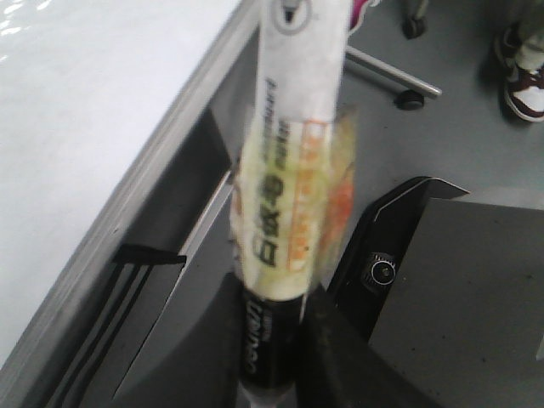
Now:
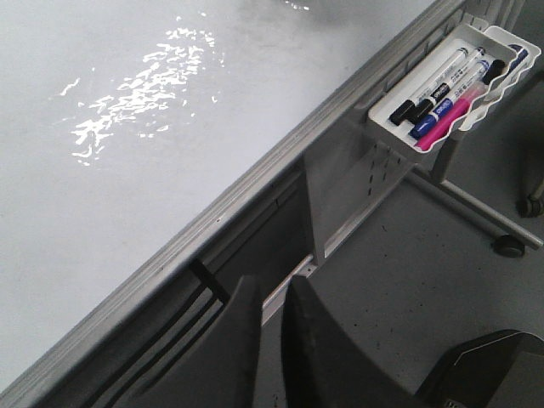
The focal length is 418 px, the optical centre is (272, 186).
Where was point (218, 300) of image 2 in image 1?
[142, 263]
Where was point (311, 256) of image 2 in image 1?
[230, 169]
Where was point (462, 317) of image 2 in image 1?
[376, 175]
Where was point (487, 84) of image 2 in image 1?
out of view
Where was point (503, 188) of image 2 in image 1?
[401, 39]
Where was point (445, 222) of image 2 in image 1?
[351, 86]
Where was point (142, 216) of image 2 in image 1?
[8, 263]
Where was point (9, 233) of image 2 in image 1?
out of view
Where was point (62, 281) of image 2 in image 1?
out of view
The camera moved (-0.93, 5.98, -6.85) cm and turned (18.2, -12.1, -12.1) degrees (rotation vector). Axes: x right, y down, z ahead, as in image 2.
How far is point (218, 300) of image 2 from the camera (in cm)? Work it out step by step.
In image 1: (142, 263)
Lens distortion: small
With the camera's turn undone = (142, 263) rotated by (-18.2, 12.1, 12.1) degrees = (197, 383)
Shift in y = 383 - 300 = 83 px
Pixels from centre = 383 - 186 = 197 px
Depth = (focal length · move down - pixels from centre · move ahead) / shift = (418 · 5.98 - 197 · (-6.85)) / 83 = (2499.64 - (-1349.45)) / 83 = 3849.09 / 83 = 46.4 cm
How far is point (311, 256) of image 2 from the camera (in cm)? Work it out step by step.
In image 1: (230, 169)
Lens distortion: small
With the camera's turn undone = (230, 169) rotated by (-18.2, 12.1, 12.1) degrees = (309, 305)
Shift in y = 305 - 256 = 49 px
Pixels from centre = 305 - 186 = 119 px
Depth = (focal length · move down - pixels from centre · move ahead) / shift = (418 · 5.98 - 119 · (-6.85)) / 49 = (2499.64 - (-815.15)) / 49 = 3314.79 / 49 = 67.6 cm
